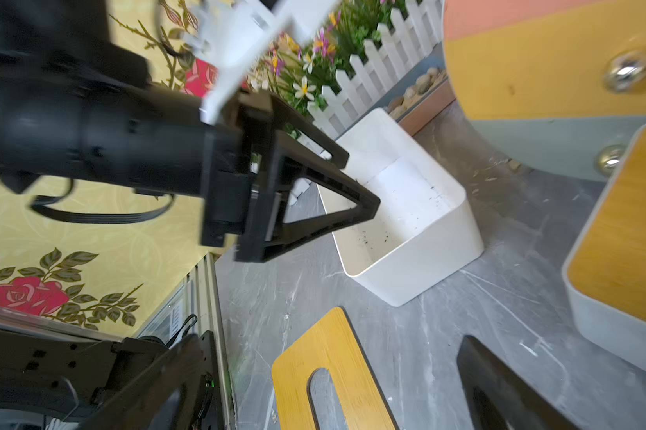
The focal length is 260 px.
Can you see if the empty white tissue box near (428, 262) is left of the fingertips? Answer: No
What planar nudge makes the fingers point straight at the loose wooden lid near (331, 367) (mm)? Roughly is fine. Positive means right and down. Answer: [7, 209]
What advance is still needed to bring the fingertips level with the loose wooden lid near (331, 367) (mm)? Roughly is fine. Answer: 126
